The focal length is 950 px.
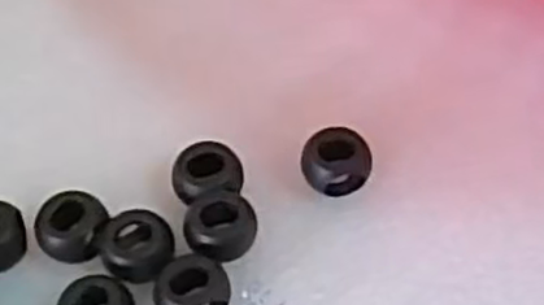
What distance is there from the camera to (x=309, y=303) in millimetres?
228

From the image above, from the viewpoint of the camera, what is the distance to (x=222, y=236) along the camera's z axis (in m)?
0.232

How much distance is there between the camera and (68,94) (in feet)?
0.888

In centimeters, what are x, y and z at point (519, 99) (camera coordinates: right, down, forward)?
(6.8, -1.5, 25.9)

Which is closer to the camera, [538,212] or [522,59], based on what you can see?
[538,212]

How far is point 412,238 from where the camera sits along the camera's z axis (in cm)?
23.7

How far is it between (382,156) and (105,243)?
0.076m

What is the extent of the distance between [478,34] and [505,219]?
61 millimetres

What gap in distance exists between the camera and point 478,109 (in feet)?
0.849

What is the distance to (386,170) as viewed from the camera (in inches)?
9.80

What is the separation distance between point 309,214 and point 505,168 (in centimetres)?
5.3

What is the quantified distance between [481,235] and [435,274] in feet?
0.054

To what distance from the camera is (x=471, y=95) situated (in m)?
0.262

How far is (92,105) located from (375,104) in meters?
0.079

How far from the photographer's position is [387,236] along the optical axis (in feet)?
0.780

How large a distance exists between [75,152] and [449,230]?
0.336 feet

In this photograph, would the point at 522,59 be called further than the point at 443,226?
Yes

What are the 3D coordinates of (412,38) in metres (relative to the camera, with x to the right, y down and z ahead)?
(0.041, -0.033, 0.274)

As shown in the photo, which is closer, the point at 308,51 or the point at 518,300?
the point at 518,300

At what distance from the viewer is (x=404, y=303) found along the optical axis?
0.227 m

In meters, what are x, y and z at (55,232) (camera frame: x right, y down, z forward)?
(-0.053, 0.020, 0.232)
